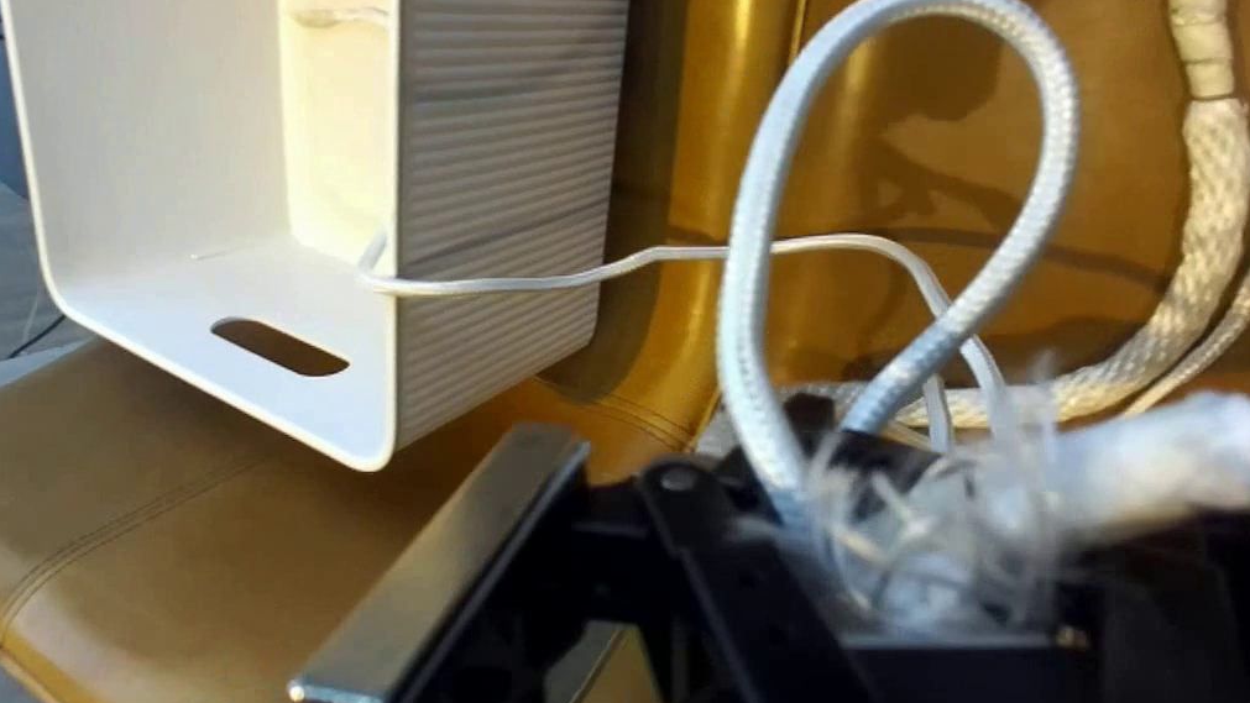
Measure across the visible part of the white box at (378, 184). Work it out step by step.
Actual size ≈ 32.5 cm
Edge pixels: (30, 184), (608, 184)
Size in pixels = 608 − 30 = 578 px
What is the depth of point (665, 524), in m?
0.119
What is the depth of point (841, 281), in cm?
42.3
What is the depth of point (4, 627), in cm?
39.7
